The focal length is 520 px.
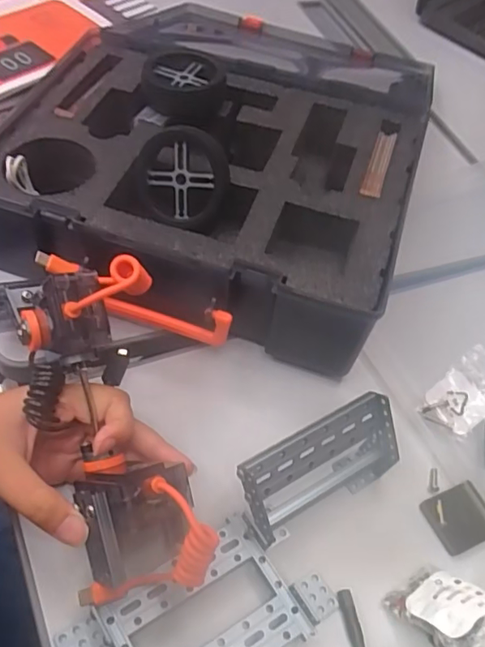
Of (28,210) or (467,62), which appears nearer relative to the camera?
(28,210)

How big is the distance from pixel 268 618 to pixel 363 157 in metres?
0.335

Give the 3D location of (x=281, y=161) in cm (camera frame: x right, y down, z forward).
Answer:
(2.7, -11.5, 41.5)

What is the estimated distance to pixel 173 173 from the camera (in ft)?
1.263

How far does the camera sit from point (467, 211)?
0.518 meters

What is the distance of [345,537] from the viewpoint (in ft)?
1.033

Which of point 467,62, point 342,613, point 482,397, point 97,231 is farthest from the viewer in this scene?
point 467,62

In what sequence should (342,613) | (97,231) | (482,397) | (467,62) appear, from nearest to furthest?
1. (342,613)
2. (97,231)
3. (482,397)
4. (467,62)

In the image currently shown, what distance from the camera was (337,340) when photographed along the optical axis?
349mm

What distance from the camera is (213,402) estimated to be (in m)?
0.368

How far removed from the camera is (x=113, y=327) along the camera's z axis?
0.394 metres

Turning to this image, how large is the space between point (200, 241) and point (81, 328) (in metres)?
0.115

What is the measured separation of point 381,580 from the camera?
0.300 m

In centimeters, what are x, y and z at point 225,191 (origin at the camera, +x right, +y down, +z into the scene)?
(-1.3, -8.9, 39.0)

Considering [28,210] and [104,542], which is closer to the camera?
[104,542]

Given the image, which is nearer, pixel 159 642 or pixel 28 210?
pixel 159 642

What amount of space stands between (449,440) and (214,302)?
0.188 meters

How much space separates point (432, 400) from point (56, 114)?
0.356 m

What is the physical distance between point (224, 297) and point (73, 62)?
27.6cm

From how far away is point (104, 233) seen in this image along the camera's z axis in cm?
34.3

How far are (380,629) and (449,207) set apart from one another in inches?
14.98

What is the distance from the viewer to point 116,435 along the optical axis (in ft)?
0.892

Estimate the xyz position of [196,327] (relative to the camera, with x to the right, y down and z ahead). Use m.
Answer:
(-0.033, 0.005, 0.371)
